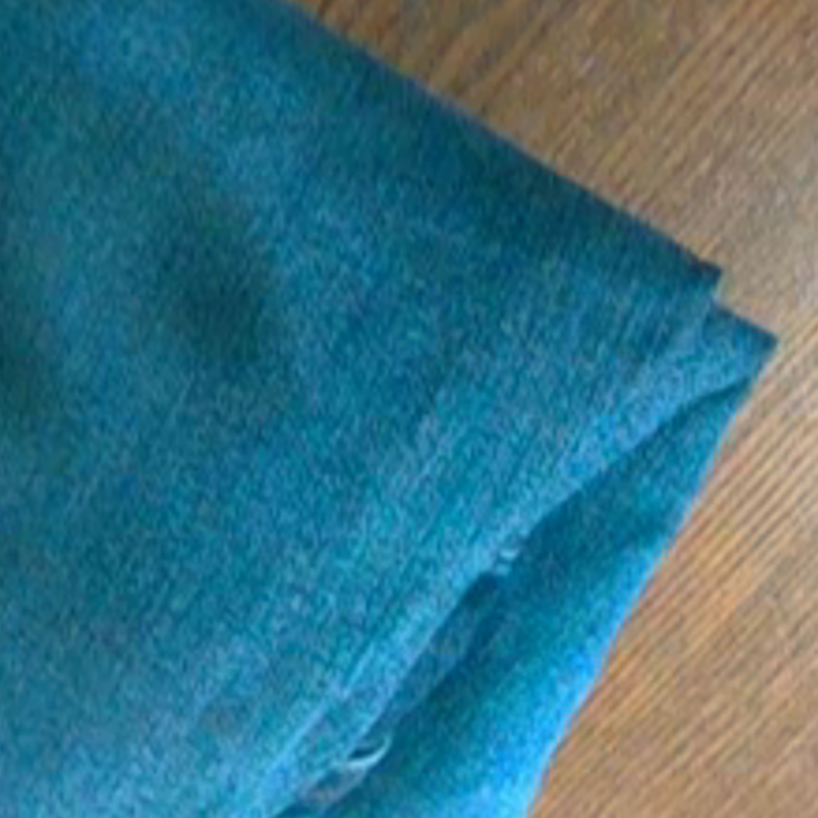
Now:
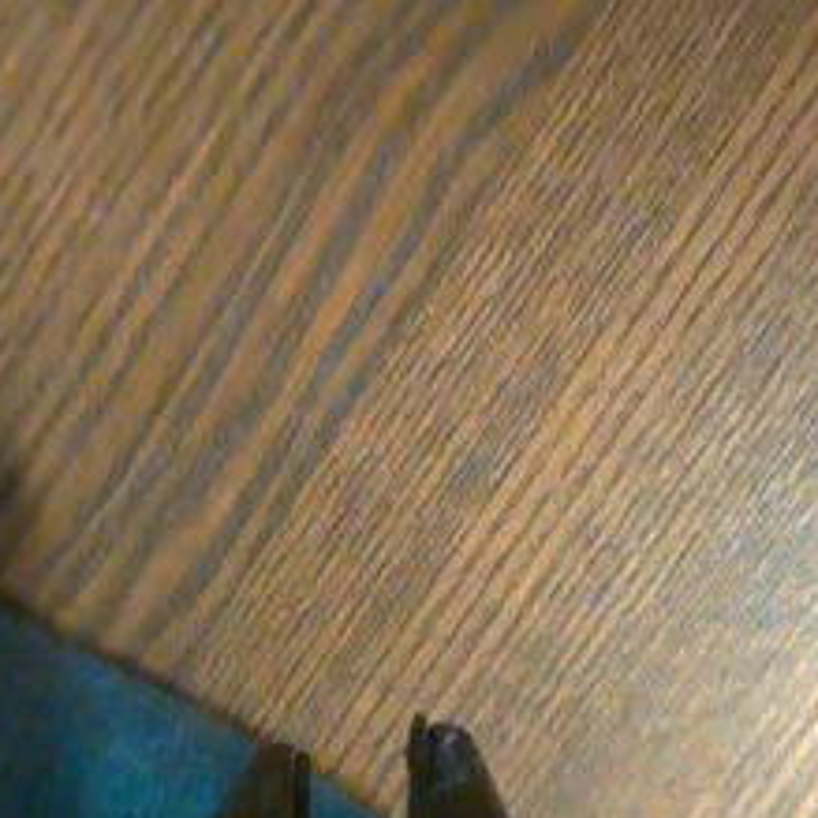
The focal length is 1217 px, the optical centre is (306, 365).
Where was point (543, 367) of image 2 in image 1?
out of view
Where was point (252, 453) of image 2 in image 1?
out of view
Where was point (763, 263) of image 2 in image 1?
out of view
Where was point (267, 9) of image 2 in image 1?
out of view
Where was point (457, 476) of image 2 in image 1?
out of view
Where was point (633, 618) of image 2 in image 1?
out of view
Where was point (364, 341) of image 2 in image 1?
out of view
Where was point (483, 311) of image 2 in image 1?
out of view
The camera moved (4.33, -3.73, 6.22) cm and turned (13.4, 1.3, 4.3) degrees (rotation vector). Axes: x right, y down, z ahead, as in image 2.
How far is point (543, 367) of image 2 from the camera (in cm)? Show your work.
In image 1: out of view, so can't triangulate
Depth ≈ 17.0 cm
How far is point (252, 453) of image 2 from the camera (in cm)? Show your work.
In image 1: out of view, so can't triangulate
Depth ≈ 17.3 cm
